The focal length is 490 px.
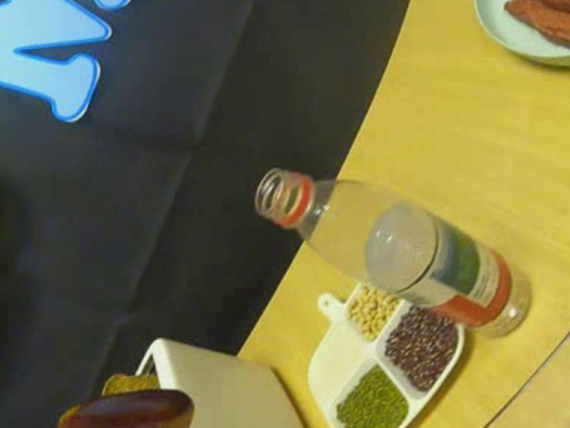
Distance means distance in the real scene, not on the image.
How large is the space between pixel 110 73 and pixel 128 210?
0.25 m

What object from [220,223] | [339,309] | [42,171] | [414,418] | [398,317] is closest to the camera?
[414,418]

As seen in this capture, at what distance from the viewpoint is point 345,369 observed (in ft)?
1.65

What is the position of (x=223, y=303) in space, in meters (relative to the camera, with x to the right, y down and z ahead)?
(-0.105, 0.174, 0.804)

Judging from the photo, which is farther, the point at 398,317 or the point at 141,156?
the point at 141,156

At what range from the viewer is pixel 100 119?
67.6 cm

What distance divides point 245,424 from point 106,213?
443 mm

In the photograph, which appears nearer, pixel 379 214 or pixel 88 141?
pixel 379 214

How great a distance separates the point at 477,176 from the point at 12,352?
782 mm

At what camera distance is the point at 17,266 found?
2.238ft

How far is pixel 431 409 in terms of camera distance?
1.283ft

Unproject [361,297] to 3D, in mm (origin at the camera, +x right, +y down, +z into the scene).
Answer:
(88, 99, 533)

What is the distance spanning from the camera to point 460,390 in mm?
377

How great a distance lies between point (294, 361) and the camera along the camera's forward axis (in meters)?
0.61

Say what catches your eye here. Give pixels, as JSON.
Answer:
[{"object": "table", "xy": [526, 176]}]

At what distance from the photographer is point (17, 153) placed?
649mm

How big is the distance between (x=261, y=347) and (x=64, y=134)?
46.9 centimetres

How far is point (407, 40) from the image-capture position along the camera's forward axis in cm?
66.6
